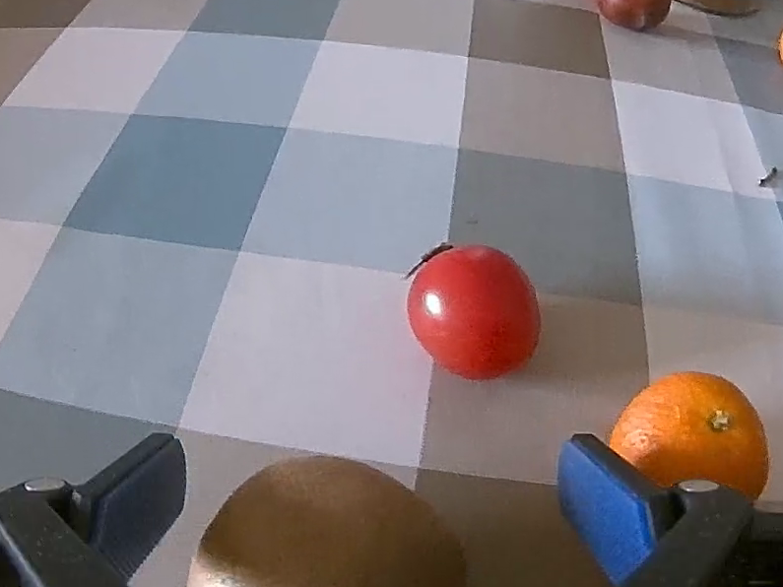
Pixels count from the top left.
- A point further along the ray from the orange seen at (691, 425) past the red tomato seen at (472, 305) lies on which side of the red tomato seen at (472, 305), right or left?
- left
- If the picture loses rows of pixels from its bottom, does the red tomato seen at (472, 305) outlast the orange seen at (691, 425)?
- yes
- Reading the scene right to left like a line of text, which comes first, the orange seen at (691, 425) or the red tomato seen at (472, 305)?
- the orange
